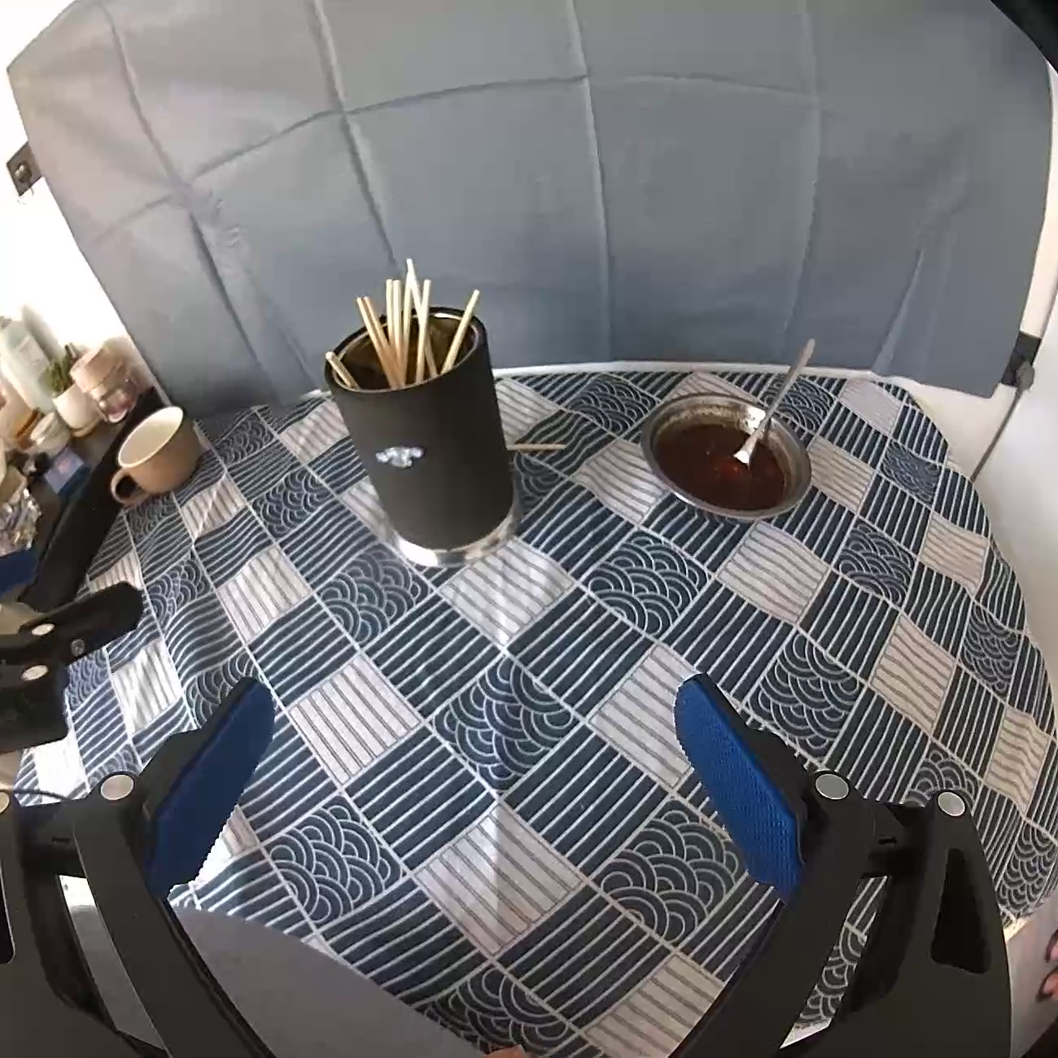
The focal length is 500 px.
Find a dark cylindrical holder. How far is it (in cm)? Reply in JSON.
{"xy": [430, 442], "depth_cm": 30.3}
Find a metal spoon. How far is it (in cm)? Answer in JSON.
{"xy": [796, 369], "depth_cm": 37.4}
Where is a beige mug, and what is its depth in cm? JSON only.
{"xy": [159, 456], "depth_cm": 47.4}
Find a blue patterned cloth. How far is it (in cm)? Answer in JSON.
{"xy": [475, 810], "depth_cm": 27.7}
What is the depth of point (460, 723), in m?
0.31
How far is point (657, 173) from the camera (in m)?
0.32
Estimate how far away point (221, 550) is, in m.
0.45
